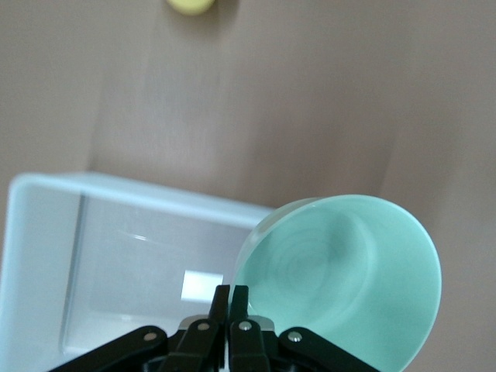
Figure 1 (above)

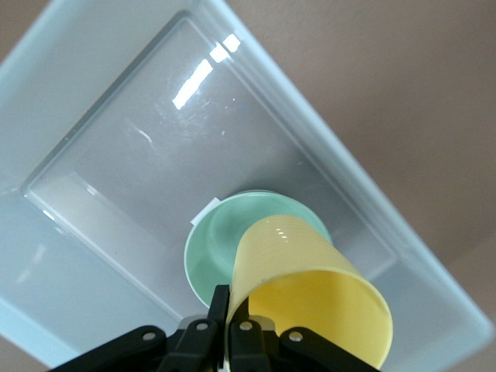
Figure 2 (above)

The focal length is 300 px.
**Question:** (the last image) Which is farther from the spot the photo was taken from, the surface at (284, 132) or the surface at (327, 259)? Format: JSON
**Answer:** {"result": "surface at (284, 132)"}

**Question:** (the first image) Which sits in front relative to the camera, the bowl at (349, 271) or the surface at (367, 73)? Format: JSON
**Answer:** {"result": "bowl at (349, 271)"}

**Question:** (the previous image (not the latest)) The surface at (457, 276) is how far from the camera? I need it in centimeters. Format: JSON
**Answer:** {"result_cm": 39.5}

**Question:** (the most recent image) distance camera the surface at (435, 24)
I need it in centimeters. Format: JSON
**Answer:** {"result_cm": 23.0}

